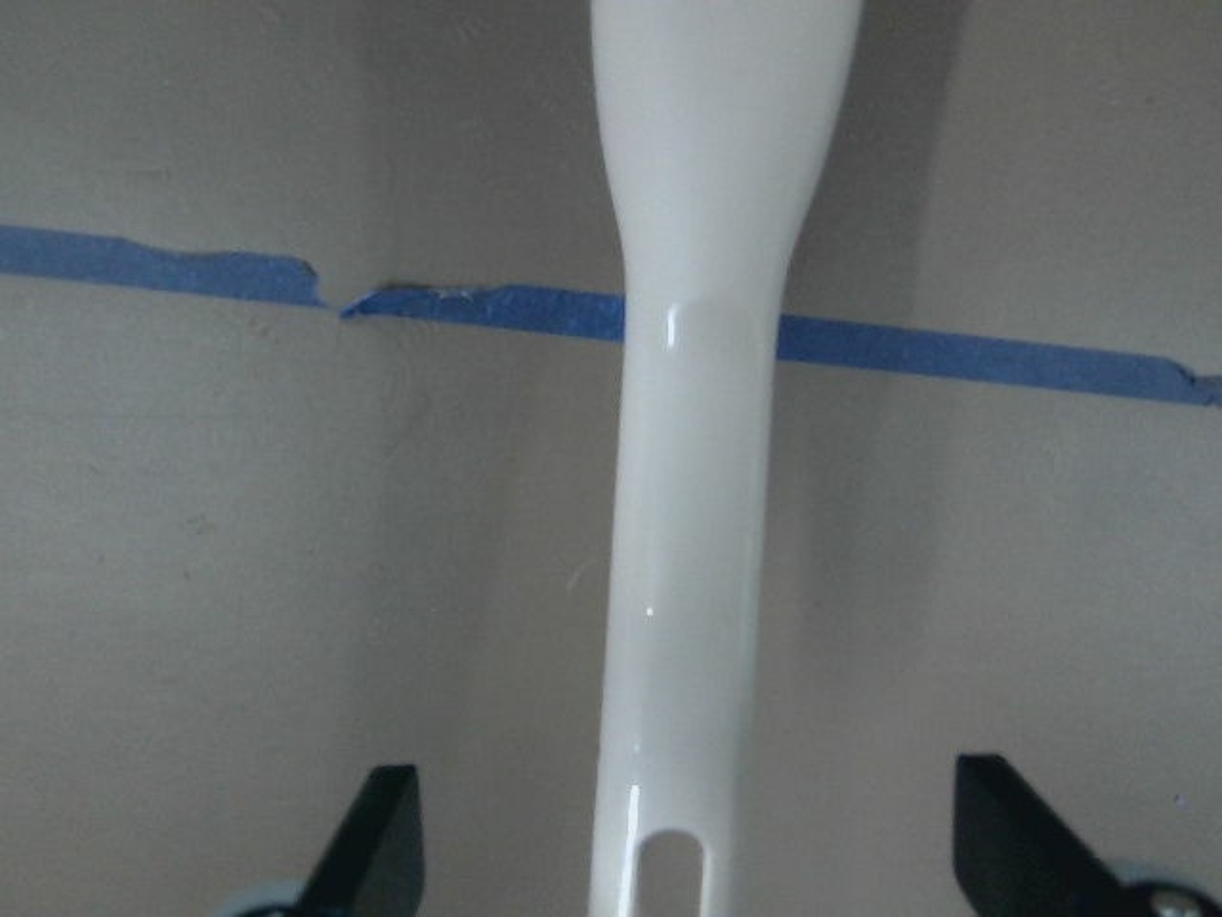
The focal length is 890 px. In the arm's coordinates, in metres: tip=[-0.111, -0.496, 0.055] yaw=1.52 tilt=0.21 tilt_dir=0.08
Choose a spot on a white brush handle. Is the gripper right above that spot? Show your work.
White brush handle: at (718, 90)
Going straight down, the gripper lands at: (680, 780)
Offset right in the picture ≈ 0.006 m
Offset up in the picture ≈ 0.115 m
Picture right, in the arm's axes = (cos(yaw), sin(yaw)) = (cos(1.52), sin(1.52)) = (0.051, 0.999)
Picture up, in the arm's axes = (-sin(yaw), cos(yaw)) = (-0.999, 0.051)
Move = offset right × picture right + offset up × picture up = 0.006 × (0.051, 0.999) + 0.115 × (-0.999, 0.051) = (-0.115, 0.012) m
New position = tip + move = (-0.111, -0.496) + (-0.115, 0.012) = (-0.226, -0.484) m
Distance to move = √((-0.115)² + 0.012²) = 0.116 m
Lined up (within 0.02 m)? 0.116 ≥ 0.02, so no
